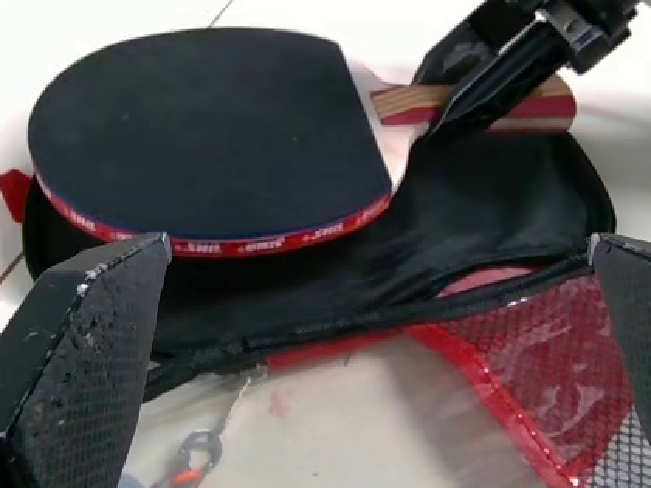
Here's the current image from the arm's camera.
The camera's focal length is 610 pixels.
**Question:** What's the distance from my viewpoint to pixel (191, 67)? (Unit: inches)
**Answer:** I'd say 11.5in.

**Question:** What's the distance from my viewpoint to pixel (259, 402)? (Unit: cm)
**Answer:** Estimated at 23.4cm.

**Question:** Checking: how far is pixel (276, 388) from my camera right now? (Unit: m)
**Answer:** The camera is 0.238m from pixel (276, 388).

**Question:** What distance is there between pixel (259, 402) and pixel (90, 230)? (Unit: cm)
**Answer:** It comes to 9.2cm.

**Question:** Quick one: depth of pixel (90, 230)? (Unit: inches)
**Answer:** About 9.2in from the camera.

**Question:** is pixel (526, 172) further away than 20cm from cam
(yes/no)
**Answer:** Yes

